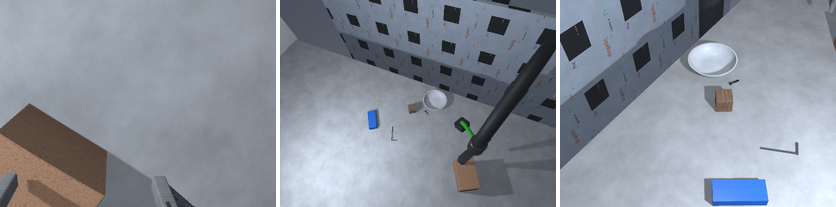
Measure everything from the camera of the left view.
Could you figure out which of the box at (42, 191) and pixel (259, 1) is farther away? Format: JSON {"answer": "pixel (259, 1)"}
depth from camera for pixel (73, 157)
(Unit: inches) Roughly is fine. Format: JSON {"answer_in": 7}
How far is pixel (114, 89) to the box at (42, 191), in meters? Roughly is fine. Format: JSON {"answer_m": 0.10}
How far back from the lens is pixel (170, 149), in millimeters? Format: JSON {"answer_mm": 243}
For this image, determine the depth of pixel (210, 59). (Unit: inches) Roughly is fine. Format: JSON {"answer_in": 9}
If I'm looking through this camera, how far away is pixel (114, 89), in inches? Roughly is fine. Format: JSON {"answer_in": 9}
